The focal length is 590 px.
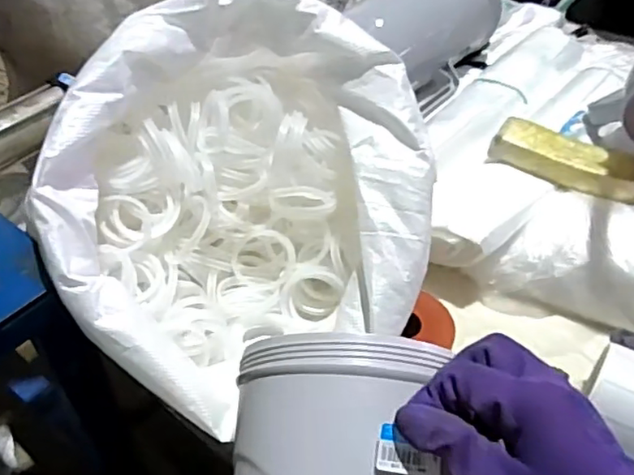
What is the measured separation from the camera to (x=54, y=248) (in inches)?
17.43

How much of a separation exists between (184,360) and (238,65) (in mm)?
325

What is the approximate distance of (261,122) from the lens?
0.582m

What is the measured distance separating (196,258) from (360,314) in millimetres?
170

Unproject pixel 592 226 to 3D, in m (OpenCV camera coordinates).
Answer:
(0.269, -0.009, 0.642)

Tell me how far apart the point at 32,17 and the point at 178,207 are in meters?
0.366

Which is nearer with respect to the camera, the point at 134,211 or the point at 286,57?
the point at 134,211

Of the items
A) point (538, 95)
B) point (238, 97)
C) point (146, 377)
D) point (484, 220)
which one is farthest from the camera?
point (538, 95)

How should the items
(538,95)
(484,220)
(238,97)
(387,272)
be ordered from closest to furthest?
(387,272)
(238,97)
(484,220)
(538,95)

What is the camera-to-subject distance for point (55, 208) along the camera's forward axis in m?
0.447

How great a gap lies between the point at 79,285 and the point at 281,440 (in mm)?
205

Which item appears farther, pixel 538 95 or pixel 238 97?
pixel 538 95

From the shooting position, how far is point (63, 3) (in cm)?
69.6

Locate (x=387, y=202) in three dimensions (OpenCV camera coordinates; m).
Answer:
(0.055, -0.029, 0.520)

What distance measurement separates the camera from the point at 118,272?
0.509 metres

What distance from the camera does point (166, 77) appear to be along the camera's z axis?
558 mm

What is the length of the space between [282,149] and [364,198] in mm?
98

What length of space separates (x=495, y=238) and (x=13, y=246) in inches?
20.49

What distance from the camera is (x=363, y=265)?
516mm

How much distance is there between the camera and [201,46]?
568 mm

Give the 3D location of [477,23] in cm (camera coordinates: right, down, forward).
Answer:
(21.3, -29.3, 87.9)

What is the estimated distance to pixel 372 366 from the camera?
382mm

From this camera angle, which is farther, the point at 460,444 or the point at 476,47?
the point at 476,47
